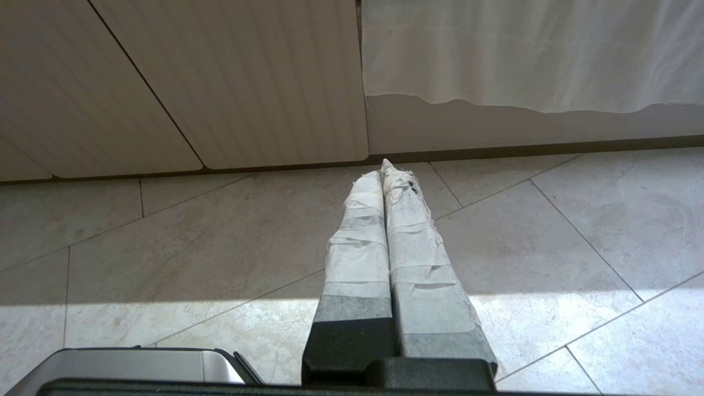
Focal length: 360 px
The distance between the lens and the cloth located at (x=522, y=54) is 63.3 cm.
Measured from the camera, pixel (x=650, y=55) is 62.3 cm away.
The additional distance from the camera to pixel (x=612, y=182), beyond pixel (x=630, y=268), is 11.5 cm.
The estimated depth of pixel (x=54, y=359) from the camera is 48.1 cm.
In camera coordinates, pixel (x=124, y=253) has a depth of 86.2 cm.
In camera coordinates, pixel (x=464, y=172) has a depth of 89.3 cm.
